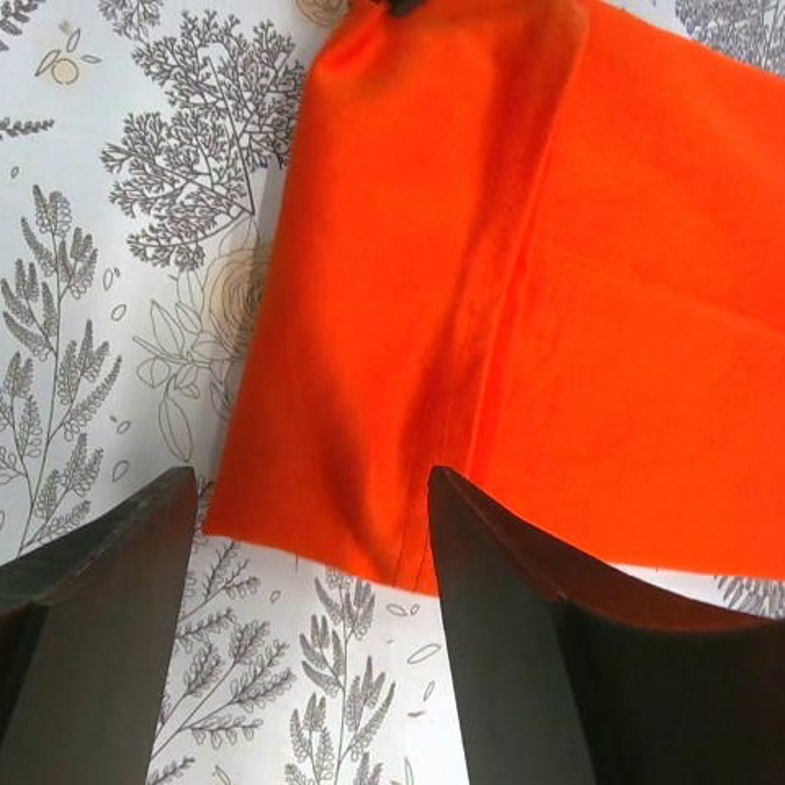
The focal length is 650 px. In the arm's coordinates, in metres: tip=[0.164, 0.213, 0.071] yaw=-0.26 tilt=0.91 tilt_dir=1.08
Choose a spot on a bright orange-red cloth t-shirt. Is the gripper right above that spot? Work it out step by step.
Bright orange-red cloth t-shirt: at (553, 282)
Going straight down, the gripper lands at: (268, 464)
Offset right in the picture: about 0.099 m
Offset up in the picture: about 0.060 m
Picture right, in the arm's axes = (cos(yaw), sin(yaw)) = (cos(-0.26), sin(-0.26)) = (0.966, -0.257)
Picture up, in the arm's axes = (-sin(yaw), cos(yaw)) = (0.257, 0.966)
Move = offset right * picture right + offset up * picture up = 0.099 * (0.966, -0.257) + 0.060 * (0.257, 0.966) = (0.111, 0.033) m
New position = tip + move = (0.164, 0.213) + (0.111, 0.033) = (0.275, 0.246) m
Length of the move = sqrt(0.111^2 + 0.033^2) = 0.116 m
Lined up (within 0.02 m)? 0.116 >= 0.02, so no
